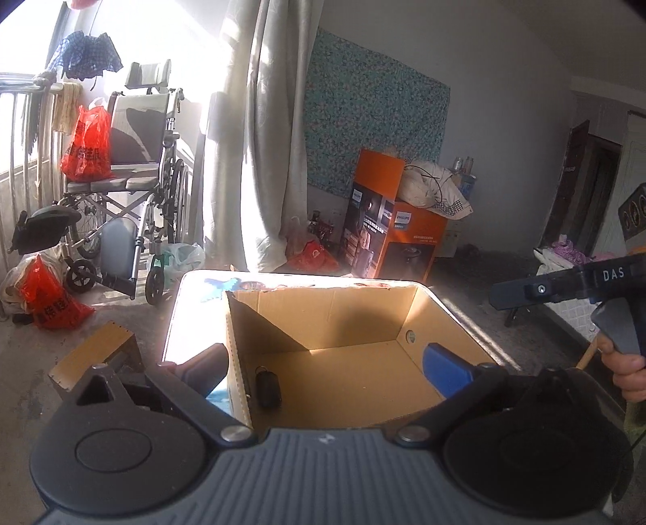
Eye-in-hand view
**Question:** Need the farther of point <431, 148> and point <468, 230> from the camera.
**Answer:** point <468, 230>

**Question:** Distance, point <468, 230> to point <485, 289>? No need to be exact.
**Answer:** 0.8 meters

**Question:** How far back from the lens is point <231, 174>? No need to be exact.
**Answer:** 1.3 meters

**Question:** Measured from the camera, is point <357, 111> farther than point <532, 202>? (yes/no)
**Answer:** no

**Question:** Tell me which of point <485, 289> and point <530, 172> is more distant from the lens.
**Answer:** point <530, 172>

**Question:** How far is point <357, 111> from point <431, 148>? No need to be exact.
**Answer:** 0.7 meters

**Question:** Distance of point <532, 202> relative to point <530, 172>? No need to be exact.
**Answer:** 0.4 meters

